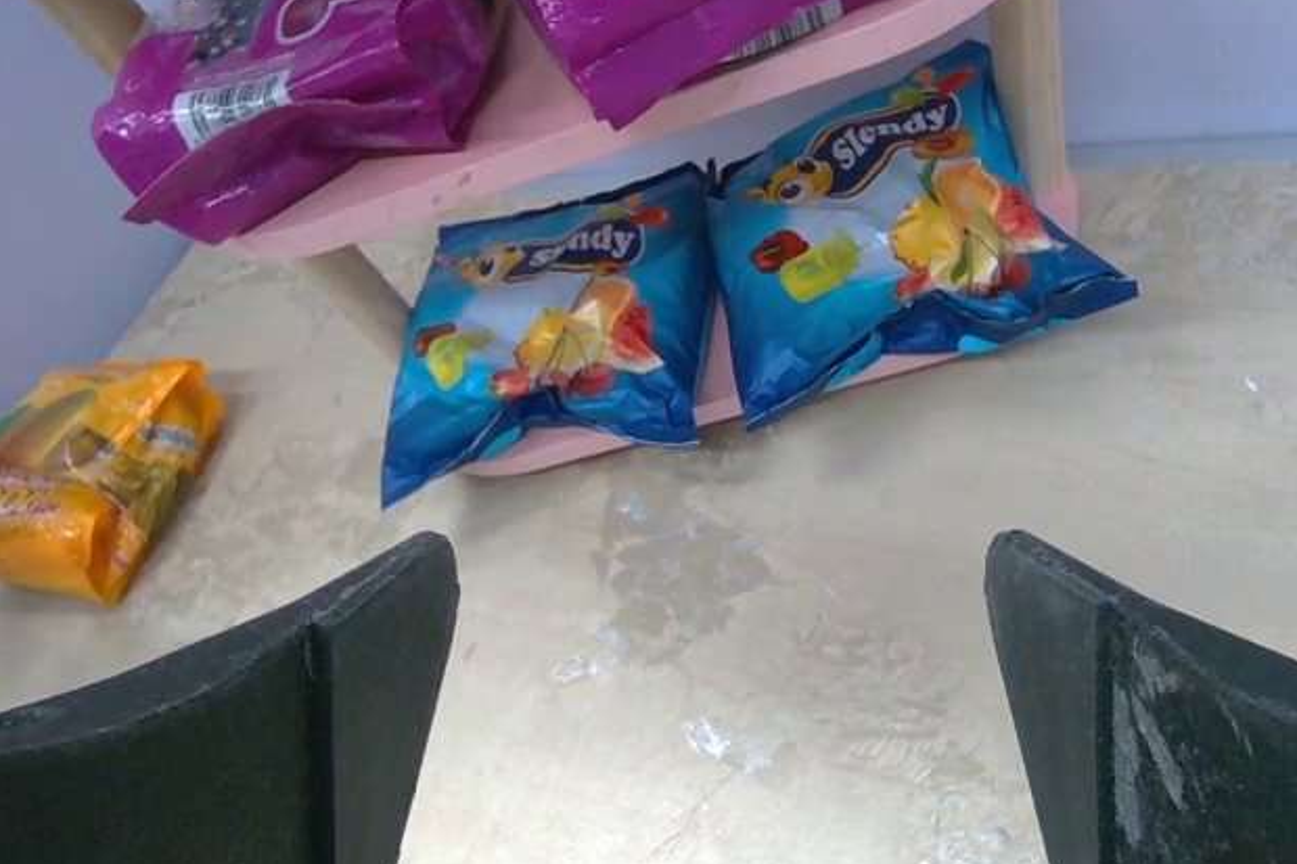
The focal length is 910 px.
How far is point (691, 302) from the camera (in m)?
0.460
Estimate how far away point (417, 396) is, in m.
0.483
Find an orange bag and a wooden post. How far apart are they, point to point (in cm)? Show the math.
Orange bag: pixel (57, 488), depth: about 55.5 cm
Wooden post: pixel (377, 310), depth: about 49.6 cm
Offset across the image: about 24.4 cm
Depth offset = 55.5 - 49.6 = 5.9 cm
Total distance = sqrt(offset across the image^2 + depth offset^2) = sqrt(24.4^2 + 5.9^2) = 25.1 cm
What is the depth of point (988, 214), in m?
0.394
